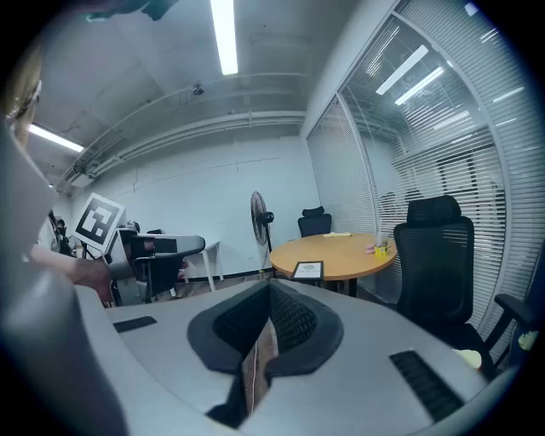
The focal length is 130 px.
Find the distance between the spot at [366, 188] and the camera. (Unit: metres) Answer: 1.135 m
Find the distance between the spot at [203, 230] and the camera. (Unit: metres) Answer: 2.213 m
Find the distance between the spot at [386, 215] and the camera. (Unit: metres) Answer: 0.966 m
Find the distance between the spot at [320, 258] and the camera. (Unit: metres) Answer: 0.770 m
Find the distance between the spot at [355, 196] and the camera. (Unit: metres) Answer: 1.315 m
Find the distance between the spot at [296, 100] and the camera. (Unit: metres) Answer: 2.083 m
